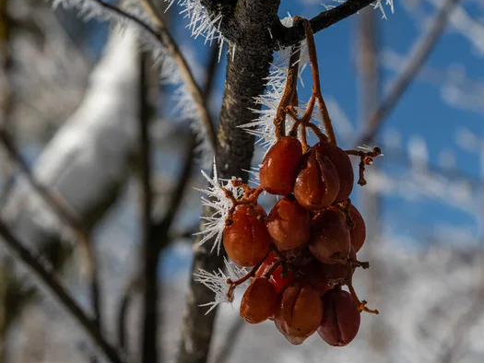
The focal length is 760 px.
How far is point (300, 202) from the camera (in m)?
0.15
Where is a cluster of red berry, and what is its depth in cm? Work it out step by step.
Position in the image: (301, 242)
Opposite edges: (295, 137), (301, 342)
Apparent size = sqrt((301 - 295)**2 + (342 - 137)**2) = 205 px
True size ~ 4.0 cm
Distance = focal length * true size / apparent size = 760 * 4.0 / 205 = 14.8 cm
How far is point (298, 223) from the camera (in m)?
0.14
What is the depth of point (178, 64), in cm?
18.7
